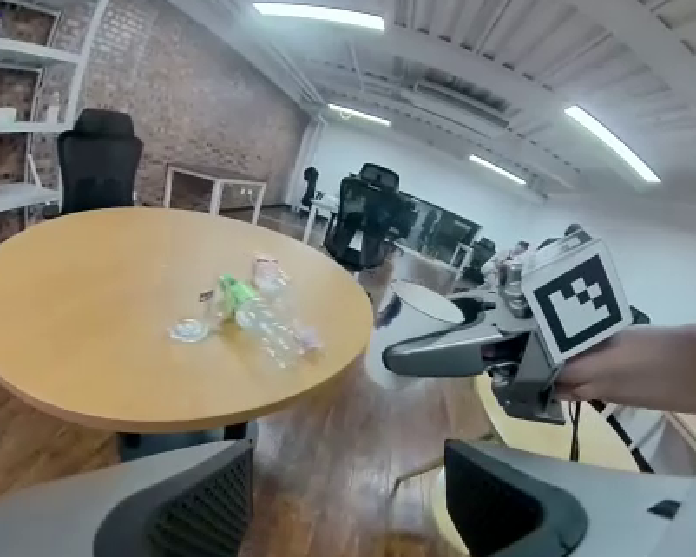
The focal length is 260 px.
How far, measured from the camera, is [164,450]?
744 mm

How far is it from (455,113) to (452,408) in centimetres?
398.5

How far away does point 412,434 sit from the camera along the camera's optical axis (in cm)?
123.1

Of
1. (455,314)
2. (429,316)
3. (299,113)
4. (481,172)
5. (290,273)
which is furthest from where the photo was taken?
(299,113)

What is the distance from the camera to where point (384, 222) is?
6.756 ft

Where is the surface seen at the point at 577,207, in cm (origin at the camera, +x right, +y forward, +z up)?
(402.9, 373.1, 136.6)

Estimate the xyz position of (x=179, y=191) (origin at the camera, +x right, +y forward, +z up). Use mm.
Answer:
(-2237, 3145, 1197)

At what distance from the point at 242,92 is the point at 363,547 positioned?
4.95m

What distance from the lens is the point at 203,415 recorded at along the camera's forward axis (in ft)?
0.86

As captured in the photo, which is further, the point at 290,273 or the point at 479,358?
the point at 290,273

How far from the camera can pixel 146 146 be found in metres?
2.31

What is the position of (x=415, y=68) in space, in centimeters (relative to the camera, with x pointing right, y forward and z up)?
(91.5, 314.8, 297.1)

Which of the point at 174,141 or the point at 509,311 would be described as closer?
the point at 509,311

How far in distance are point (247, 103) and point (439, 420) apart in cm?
478.7

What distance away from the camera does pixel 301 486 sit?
0.81 m

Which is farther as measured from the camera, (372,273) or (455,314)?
(372,273)

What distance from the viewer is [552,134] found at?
10.163ft

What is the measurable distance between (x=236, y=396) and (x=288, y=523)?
776 millimetres

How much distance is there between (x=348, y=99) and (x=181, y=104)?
3.69m

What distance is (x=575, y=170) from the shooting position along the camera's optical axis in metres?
3.69

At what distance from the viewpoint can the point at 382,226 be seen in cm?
208.1

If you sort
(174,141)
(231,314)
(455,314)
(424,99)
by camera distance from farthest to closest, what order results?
1. (424,99)
2. (174,141)
3. (231,314)
4. (455,314)

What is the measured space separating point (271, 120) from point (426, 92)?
2.85 metres
